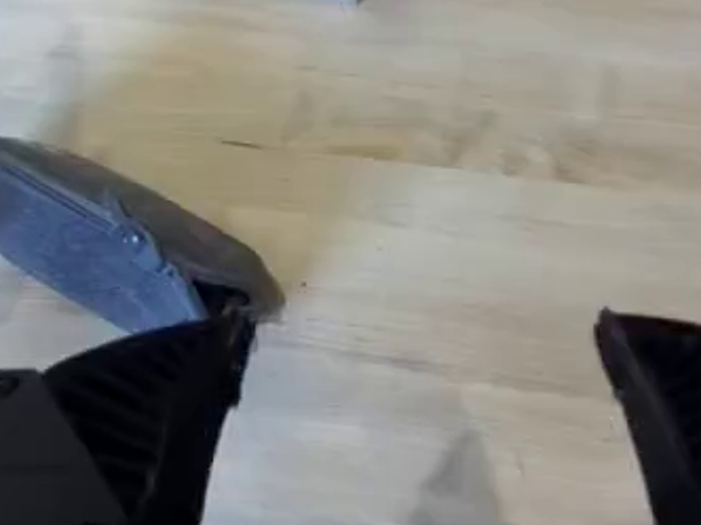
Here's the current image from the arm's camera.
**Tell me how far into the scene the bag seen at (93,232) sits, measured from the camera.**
17.8 in

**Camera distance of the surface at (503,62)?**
20.8 in

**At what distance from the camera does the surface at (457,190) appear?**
19.8 in

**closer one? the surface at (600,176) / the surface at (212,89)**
The surface at (600,176)

